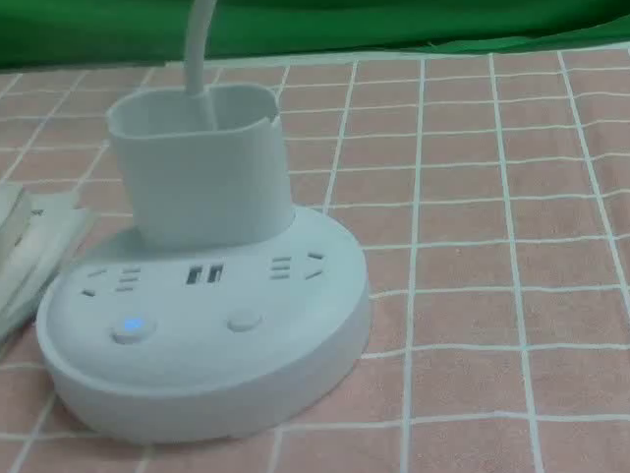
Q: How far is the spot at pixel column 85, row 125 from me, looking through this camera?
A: Roughly 59.6 cm.
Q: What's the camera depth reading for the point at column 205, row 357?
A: Roughly 34.7 cm.
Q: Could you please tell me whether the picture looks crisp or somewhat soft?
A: Somewhat soft and slightly blurry.
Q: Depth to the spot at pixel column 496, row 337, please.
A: Roughly 37.7 cm.
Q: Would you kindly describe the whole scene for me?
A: A white, rounded device with power sockets, two USB ports and two buttons, one of them glowing blue, sits on a pink surface with a white grid pattern. A cup-shaped holder rises from its back, with a white stem or cable coming up out of it. Some pale packets lie at the left edge, and green material runs across the background.
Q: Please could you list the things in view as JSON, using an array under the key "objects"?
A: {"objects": ["white rounded device with power sockets and USB ports", "white cup-shaped holder", "white stem or cable", "blue-lit button", "unlit button", "pale packets", "pink surface with white grid lines", "green material"]}
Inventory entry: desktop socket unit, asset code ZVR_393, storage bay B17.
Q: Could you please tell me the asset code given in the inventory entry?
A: ZVR_393
